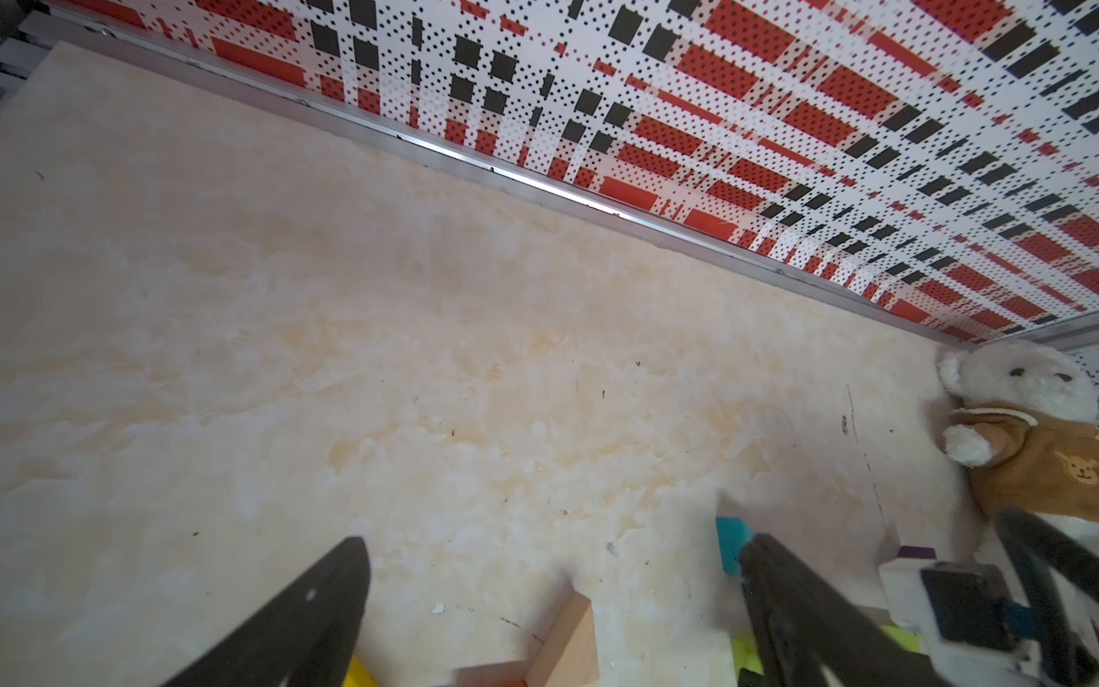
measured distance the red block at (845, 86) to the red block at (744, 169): 0.10 metres
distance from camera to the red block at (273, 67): 0.34 metres
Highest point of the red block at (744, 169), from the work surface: 0.07 metres
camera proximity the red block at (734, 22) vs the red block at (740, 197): the red block at (734, 22)
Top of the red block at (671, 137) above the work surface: 0.07 metres
